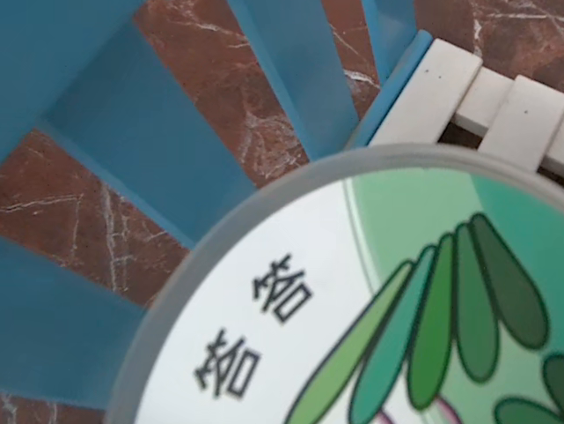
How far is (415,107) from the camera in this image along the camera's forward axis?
0.193 metres

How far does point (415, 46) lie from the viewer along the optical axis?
19.7 centimetres

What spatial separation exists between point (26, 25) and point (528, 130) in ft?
0.484

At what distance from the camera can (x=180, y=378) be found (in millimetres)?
82

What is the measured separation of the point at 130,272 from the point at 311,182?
15.4 cm

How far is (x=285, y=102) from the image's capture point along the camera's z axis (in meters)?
0.155

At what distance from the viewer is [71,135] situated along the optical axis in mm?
106

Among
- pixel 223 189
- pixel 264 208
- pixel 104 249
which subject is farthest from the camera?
pixel 104 249

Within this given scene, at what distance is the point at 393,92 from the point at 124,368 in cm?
13.6

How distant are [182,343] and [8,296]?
0.134ft

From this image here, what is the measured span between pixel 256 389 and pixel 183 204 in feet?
0.219

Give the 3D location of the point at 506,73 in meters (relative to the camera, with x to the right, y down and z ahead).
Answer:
(0.084, -0.048, 0.208)

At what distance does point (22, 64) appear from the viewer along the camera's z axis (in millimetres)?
84

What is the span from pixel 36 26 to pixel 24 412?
6.50 inches

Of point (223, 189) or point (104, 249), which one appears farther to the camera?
point (104, 249)

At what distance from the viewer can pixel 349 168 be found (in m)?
0.081

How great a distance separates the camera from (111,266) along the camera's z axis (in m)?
0.229

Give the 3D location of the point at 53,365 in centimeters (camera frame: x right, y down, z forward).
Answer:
(-4.1, 2.5, 12.9)

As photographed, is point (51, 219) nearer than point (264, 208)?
No

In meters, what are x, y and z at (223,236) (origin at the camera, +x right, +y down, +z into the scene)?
(-0.007, 0.003, 0.085)

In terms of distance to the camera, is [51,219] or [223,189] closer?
[223,189]

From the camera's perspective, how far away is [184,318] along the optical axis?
84 mm

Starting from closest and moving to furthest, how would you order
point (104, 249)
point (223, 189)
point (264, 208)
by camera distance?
point (264, 208) < point (223, 189) < point (104, 249)
